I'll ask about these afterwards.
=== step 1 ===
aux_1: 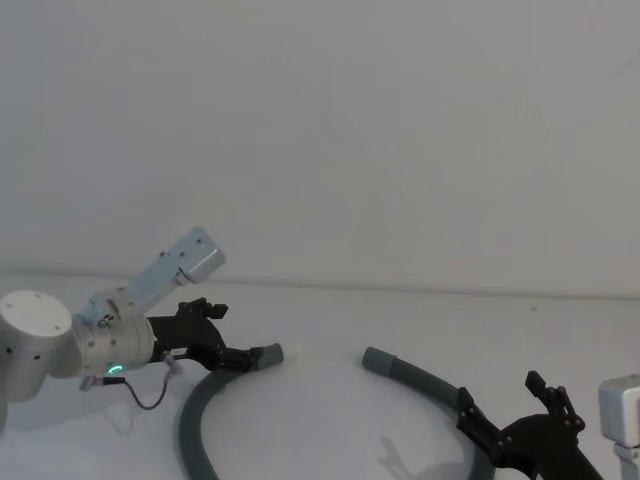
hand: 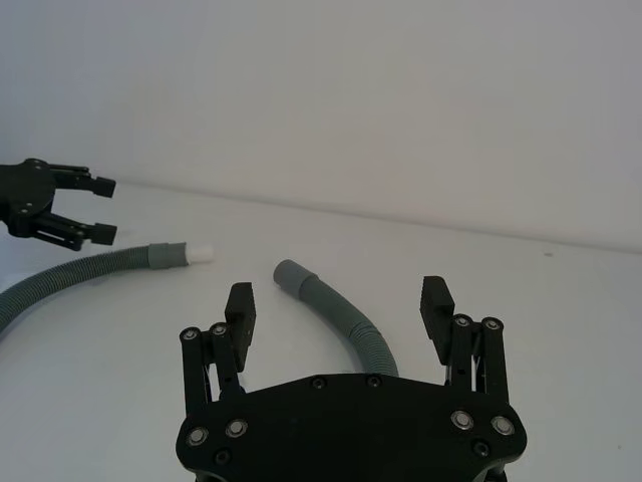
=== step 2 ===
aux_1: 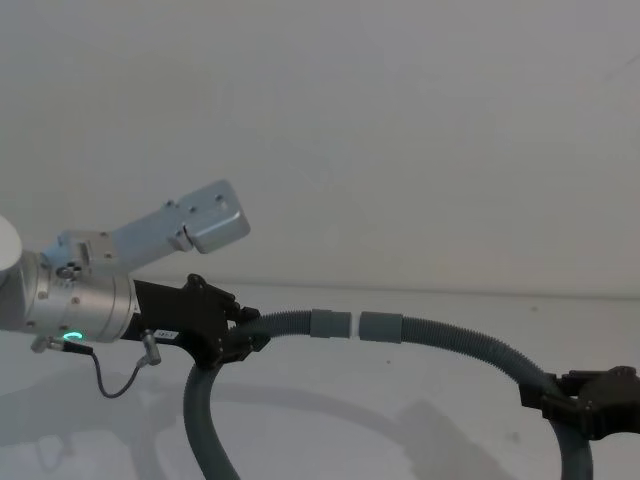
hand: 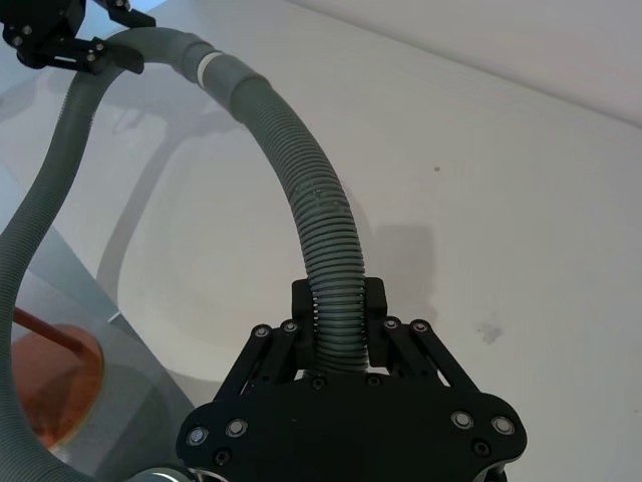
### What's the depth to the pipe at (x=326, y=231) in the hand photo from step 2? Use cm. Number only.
16.6

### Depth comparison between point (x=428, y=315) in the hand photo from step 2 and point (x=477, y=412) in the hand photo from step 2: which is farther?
point (x=428, y=315) in the hand photo from step 2

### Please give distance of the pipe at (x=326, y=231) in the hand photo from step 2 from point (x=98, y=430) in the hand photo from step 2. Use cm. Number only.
176.6

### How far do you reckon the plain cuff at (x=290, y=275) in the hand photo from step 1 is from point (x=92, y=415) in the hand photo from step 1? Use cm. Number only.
17.9

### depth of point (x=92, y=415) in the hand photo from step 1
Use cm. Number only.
24.5

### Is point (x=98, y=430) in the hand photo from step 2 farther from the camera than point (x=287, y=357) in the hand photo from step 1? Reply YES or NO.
YES

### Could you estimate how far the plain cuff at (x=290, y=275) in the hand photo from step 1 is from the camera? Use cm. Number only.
35.6

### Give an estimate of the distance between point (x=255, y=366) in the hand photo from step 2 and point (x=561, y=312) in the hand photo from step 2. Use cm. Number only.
25.3

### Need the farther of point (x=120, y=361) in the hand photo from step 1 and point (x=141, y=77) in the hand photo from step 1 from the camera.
point (x=141, y=77) in the hand photo from step 1

